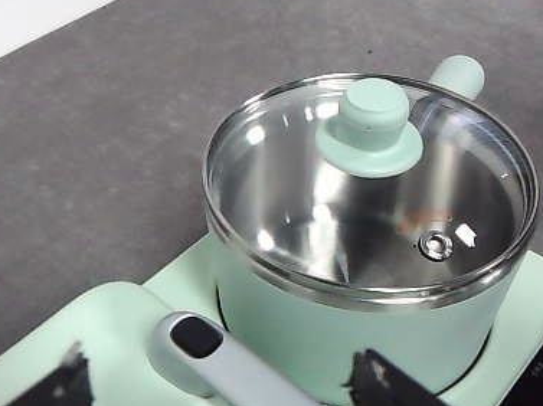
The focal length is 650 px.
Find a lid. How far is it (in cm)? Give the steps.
Location: (344, 159)
Opposite edges: (205, 190), (536, 190)
Size in the image = 536 - 205 = 331 px
Actual size ≈ 15.3 cm
Depth = focal length * actual size / size in the image = 650 * 15.3 / 331 = 30.0 cm
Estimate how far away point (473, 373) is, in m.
0.34
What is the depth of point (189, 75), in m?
0.64
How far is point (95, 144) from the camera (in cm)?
57.5
